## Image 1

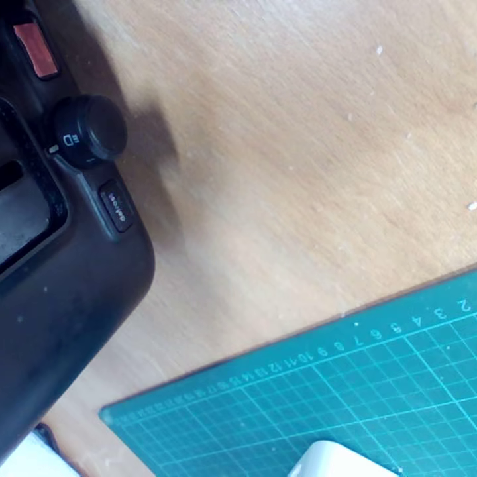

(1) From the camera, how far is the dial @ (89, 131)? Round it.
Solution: Approx. 0.26 m
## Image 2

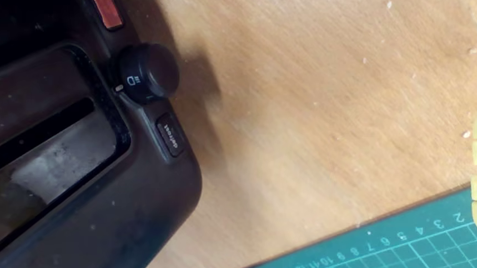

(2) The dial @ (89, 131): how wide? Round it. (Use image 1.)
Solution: Approx. 0.04 m
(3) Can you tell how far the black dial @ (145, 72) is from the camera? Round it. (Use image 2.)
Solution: Approx. 0.27 m
